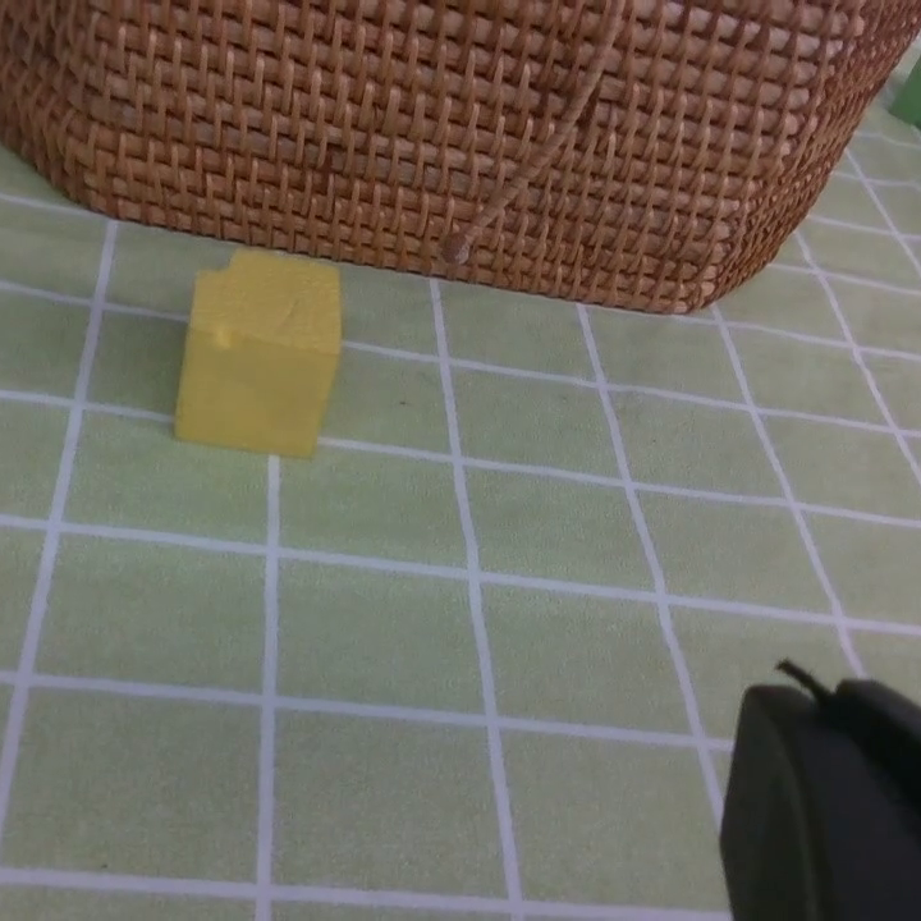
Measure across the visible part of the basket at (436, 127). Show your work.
Physical size ≈ 24.6 cm
Edges: (19, 157), (839, 157)
Size in pixels = 839 - 19 = 820 px
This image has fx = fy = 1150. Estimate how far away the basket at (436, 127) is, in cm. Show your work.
Distance from the camera = focal length * physical size / size in pixels = 1150 * 24.6 / 820 = 34.5 cm
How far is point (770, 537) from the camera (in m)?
0.327
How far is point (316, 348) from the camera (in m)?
0.259
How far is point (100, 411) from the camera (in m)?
0.283
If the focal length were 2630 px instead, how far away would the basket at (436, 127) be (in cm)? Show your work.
Distance from the camera = focal length * physical size / size in pixels = 2630 * 24.6 / 820 = 78.9 cm
